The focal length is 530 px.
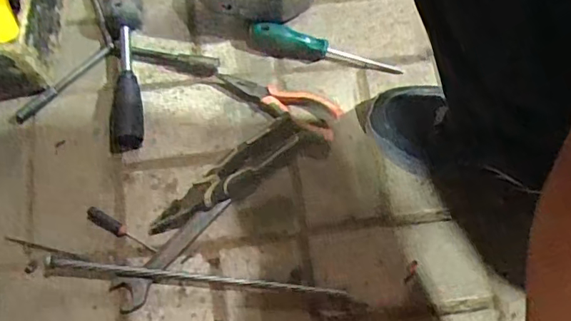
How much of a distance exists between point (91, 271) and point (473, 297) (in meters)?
0.410

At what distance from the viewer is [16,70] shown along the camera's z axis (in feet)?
1.880

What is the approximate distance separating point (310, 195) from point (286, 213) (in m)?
0.035

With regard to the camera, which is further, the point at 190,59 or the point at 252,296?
the point at 190,59

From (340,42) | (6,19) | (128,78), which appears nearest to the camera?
(6,19)

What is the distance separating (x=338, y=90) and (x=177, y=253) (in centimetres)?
26.6

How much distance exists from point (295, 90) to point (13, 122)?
326mm

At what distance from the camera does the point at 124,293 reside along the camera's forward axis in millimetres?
553

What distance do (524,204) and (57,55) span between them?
0.555 m

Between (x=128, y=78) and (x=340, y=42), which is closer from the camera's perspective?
(x=128, y=78)

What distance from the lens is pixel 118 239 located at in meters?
0.573

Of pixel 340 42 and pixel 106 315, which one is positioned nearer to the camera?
pixel 106 315

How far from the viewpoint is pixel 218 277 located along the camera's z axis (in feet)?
1.827

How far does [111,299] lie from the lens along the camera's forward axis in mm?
553

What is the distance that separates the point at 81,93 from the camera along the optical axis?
0.619 meters

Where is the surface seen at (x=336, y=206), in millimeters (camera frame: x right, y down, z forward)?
(58, 52, 599)

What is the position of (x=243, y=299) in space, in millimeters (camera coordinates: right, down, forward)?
(-45, 147, 561)

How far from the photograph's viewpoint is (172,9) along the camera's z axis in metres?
0.674

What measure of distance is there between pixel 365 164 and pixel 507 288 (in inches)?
8.04

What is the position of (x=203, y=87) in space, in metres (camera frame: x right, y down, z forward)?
(-0.097, -0.086, 0.627)

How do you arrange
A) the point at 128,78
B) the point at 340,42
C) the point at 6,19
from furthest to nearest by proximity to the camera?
1. the point at 340,42
2. the point at 128,78
3. the point at 6,19

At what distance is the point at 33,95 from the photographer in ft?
2.003

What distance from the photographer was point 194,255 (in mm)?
574
